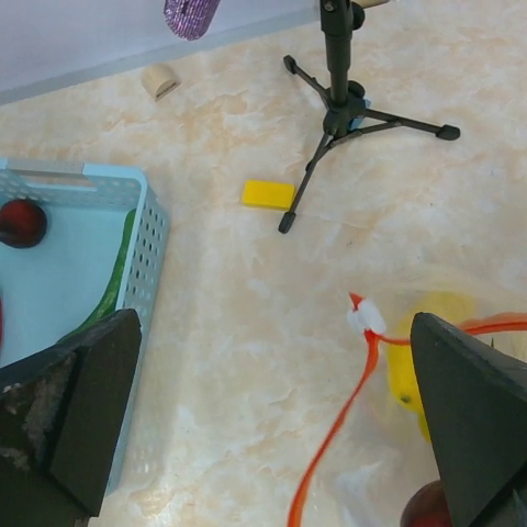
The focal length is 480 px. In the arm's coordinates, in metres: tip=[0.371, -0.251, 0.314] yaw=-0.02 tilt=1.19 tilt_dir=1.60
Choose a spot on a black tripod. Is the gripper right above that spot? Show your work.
Black tripod: at (355, 109)
Going straight down, the gripper lands at: (314, 386)
Gap right in the image: about 0.046 m
Gap up in the image: about 0.239 m
Image right, in the arm's axes = (cos(yaw), sin(yaw)) = (cos(-0.02), sin(-0.02)) = (1.000, -0.020)
Image up, in the arm's axes = (-sin(yaw), cos(yaw)) = (0.020, 1.000)
Move = gap right * image right + gap up * image up = 0.046 * (1.000, -0.020) + 0.239 * (0.020, 1.000) = (0.051, 0.238) m
New position = tip + move = (0.371, -0.251) + (0.051, 0.238) = (0.422, -0.013) m
Distance to move = sqrt(0.051^2 + 0.238^2) = 0.243 m
Lined up (within 0.02 m)? 0.243 >= 0.02, so no
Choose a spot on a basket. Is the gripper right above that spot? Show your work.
Basket: at (52, 277)
Going straight down, the gripper lands at: (314, 386)
Gap right in the image: about -0.269 m
Gap up in the image: about 0.113 m
Image right, in the arm's axes = (cos(yaw), sin(yaw)) = (cos(-0.02), sin(-0.02)) = (1.000, -0.020)
Image up, in the arm's axes = (-sin(yaw), cos(yaw)) = (0.020, 1.000)
Move = gap right * image right + gap up * image up = -0.269 * (1.000, -0.020) + 0.113 * (0.020, 1.000) = (-0.267, 0.118) m
New position = tip + move = (0.371, -0.251) + (-0.267, 0.118) = (0.104, -0.133) m
Distance to move = sqrt((-0.267)^2 + 0.118^2) = 0.292 m
Lined up (within 0.02 m)? 0.292 >= 0.02, so no
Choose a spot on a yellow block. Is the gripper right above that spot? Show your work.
Yellow block: at (268, 194)
Going straight down, the gripper lands at: (314, 386)
Gap right in the image: about -0.040 m
Gap up in the image: about 0.183 m
Image right, in the arm's axes = (cos(yaw), sin(yaw)) = (cos(-0.02), sin(-0.02)) = (1.000, -0.020)
Image up, in the arm's axes = (-sin(yaw), cos(yaw)) = (0.020, 1.000)
Move = gap right * image right + gap up * image up = -0.040 * (1.000, -0.020) + 0.183 * (0.020, 1.000) = (-0.036, 0.184) m
New position = tip + move = (0.371, -0.251) + (-0.036, 0.184) = (0.335, -0.067) m
Distance to move = sqrt((-0.036)^2 + 0.184^2) = 0.187 m
Lined up (within 0.02 m)? 0.187 >= 0.02, so no
